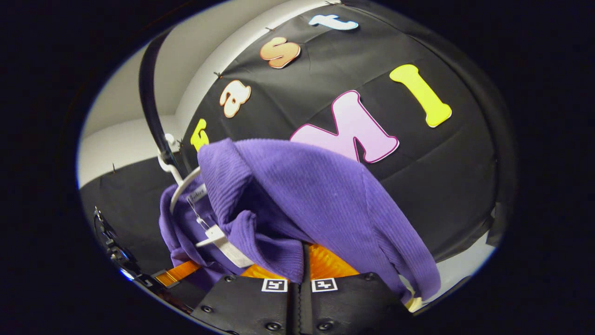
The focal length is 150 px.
The point at 247,121 is at a depth of 637 mm.
In this photo, of the point at 373,134 and the point at 276,123, the more distant one is the point at 276,123.
The difference in camera distance, the point at 207,97 minus the point at 377,105, is 293 mm.
In the real scene, the point at 207,97 and the point at 373,134 are separated by 973 mm, point to point.
The camera sees the point at 214,97 at a depth of 695 mm.
From the viewpoint of this photo, the point at 284,108 is 555 mm away.
